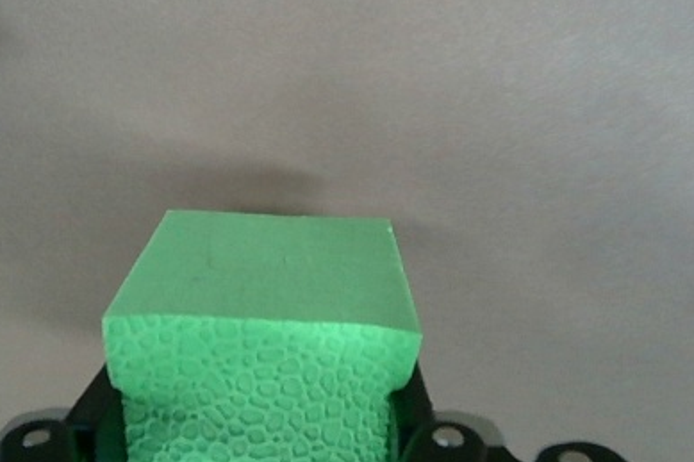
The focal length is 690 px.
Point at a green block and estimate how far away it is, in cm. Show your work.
Position in the image: (263, 332)
Edges: (116, 386), (400, 386)
Apparent size = 400 - 116 = 284 px
Real size ~ 5.4 cm
Distance = focal length * real size / apparent size = 690 * 5.4 / 284 = 13.1 cm
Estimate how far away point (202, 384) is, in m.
0.129
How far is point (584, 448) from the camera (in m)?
0.108
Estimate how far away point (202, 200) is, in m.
0.222
